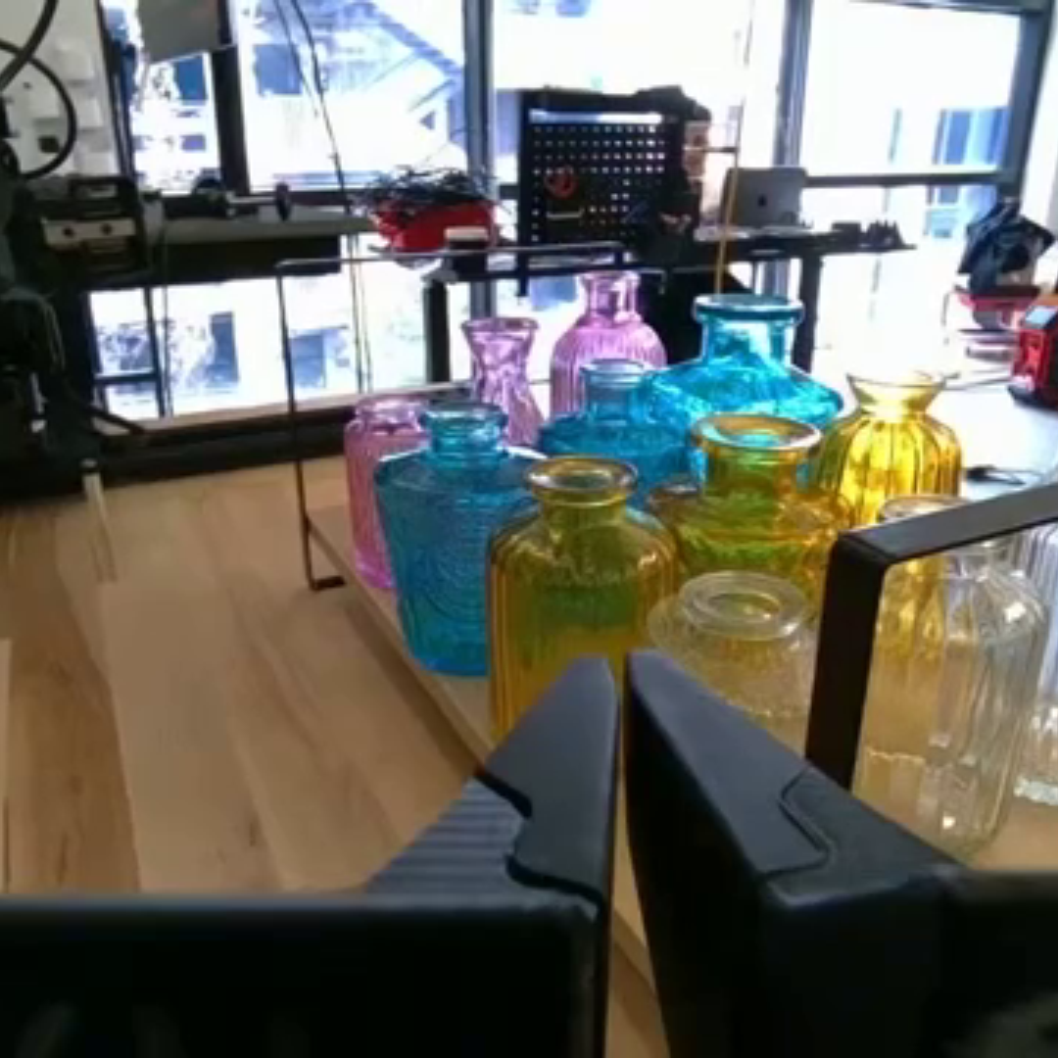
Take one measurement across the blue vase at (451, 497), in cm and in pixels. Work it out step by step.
Physical size ≈ 10.2 cm
Edge pixels: (411, 646), (476, 405)
Apparent size = √((476 − 411)² + (646 − 405)²) = 250 px
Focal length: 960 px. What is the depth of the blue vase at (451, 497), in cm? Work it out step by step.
Distance = focal length × physical size ÷ apparent size = 960 × 10.2 ÷ 250 = 39.2 cm
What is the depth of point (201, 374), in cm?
325.5
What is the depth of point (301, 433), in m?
0.78
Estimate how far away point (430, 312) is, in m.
2.92
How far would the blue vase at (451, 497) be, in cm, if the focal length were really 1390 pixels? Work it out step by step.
Distance = focal length × physical size ÷ apparent size = 1390 × 10.2 ÷ 250 = 56.7 cm
